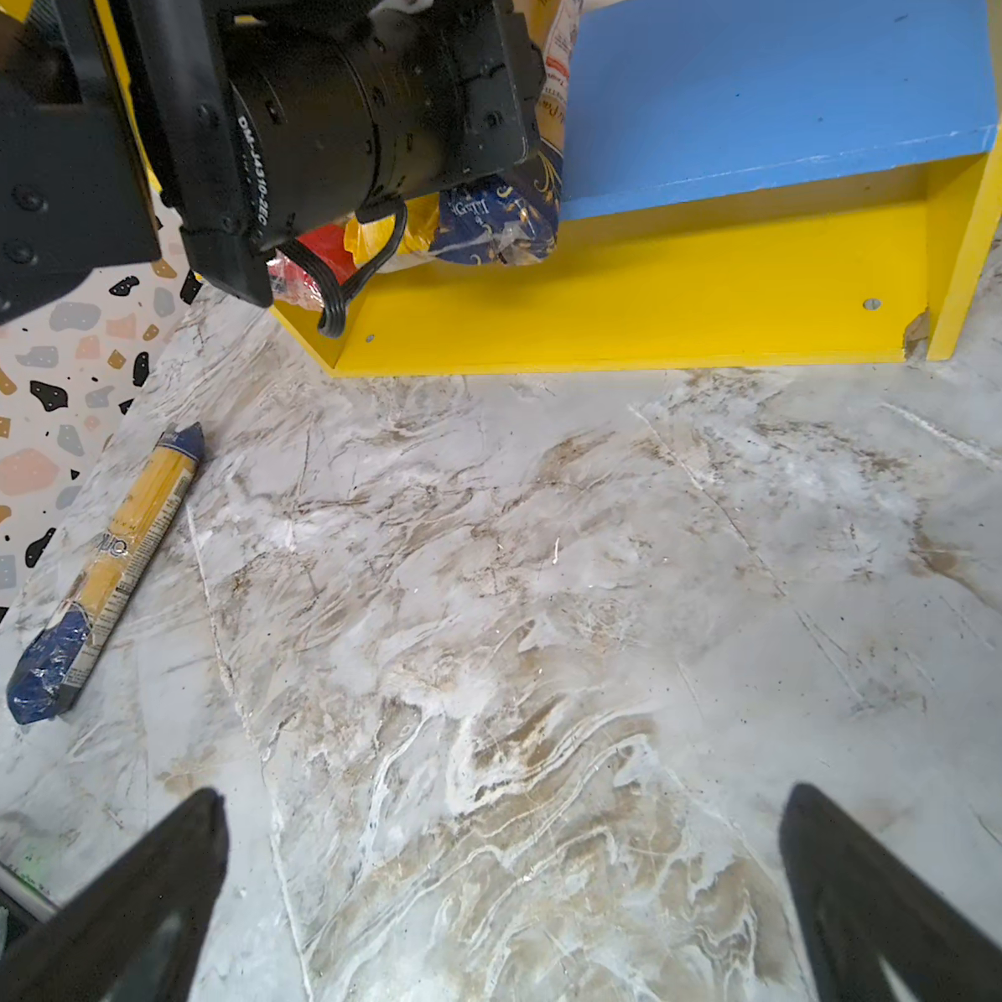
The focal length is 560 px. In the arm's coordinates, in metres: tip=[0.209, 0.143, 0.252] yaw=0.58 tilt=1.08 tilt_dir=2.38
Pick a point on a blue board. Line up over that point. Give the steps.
Blue board: pixel (727, 95)
Going straight down, the gripper lands at: (689, 854)
Offset right in the image ≈ 0.098 m
Offset up in the image ≈ 0.332 m
Image right, in the arm's axes = (cos(yaw), sin(yaw)) = (cos(0.58), sin(0.58)) = (0.836, 0.548)
Image up, in the arm's axes = (-sin(yaw), cos(yaw)) = (-0.548, 0.836)
Move = offset right * image right + offset up * image up = 0.098 * (0.836, 0.548) + 0.332 * (-0.548, 0.836) = (-0.100, 0.331) m
New position = tip + move = (0.209, 0.143) + (-0.100, 0.331) = (0.109, 0.474) m
Length of the move = sqrt((-0.100)^2 + 0.331^2) = 0.346 m
Lined up already (within 0.02 m)? 0.346 >= 0.02, so no
